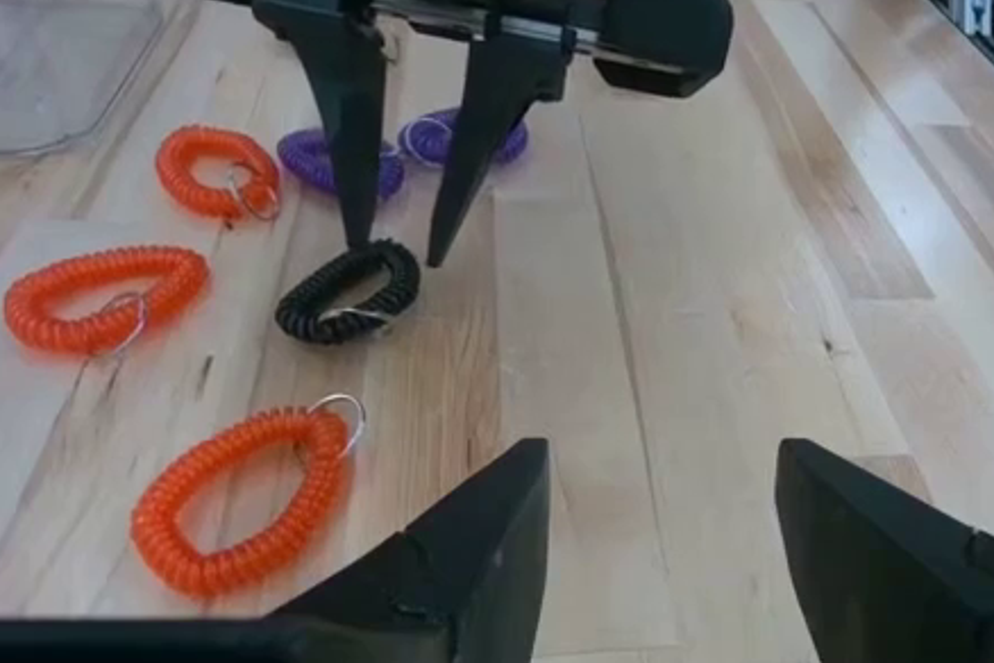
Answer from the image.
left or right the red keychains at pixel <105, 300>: left
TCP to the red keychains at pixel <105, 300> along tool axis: 14.8 cm
